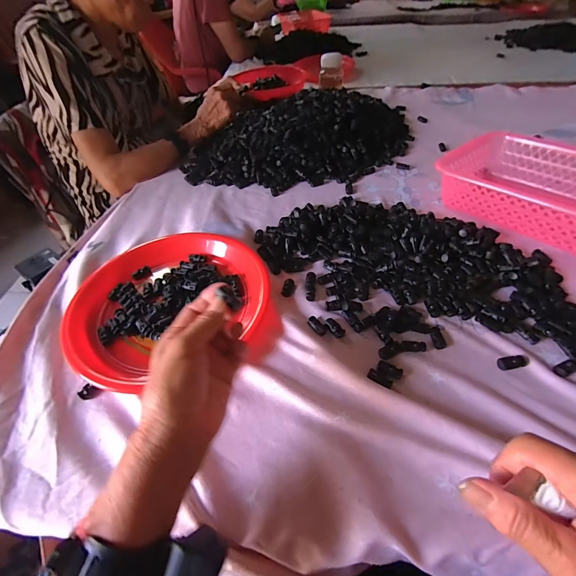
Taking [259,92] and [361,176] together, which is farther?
[259,92]

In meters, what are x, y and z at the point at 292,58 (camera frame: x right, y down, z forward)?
(0.018, -0.955, 1.298)

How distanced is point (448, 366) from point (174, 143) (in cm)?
68.0

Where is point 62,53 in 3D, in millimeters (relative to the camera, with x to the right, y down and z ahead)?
(-422, -439, 585)

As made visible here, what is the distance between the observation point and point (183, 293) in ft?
1.387

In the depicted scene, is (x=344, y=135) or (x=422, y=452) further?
(x=344, y=135)

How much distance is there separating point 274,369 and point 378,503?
0.525 ft

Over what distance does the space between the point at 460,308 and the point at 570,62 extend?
4.275ft

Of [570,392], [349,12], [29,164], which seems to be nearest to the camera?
[570,392]

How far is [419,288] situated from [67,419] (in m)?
0.445

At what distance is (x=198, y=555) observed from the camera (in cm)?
20.3

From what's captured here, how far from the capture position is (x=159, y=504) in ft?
0.680

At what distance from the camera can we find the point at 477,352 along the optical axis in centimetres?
36.5

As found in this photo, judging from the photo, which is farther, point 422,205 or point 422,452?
point 422,205

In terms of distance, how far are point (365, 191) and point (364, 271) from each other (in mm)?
228

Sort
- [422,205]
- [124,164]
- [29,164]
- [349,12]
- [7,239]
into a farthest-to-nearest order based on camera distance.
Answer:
[349,12], [7,239], [29,164], [124,164], [422,205]

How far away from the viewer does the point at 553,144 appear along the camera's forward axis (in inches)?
21.13

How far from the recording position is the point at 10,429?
12.57 inches

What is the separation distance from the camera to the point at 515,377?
1.116ft

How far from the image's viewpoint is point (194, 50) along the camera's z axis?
121.3 centimetres

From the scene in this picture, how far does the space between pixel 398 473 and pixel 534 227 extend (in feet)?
1.320

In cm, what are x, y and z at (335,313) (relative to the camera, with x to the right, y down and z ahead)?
(6.2, 3.4, 40.9)

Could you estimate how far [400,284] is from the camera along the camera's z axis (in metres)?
0.431
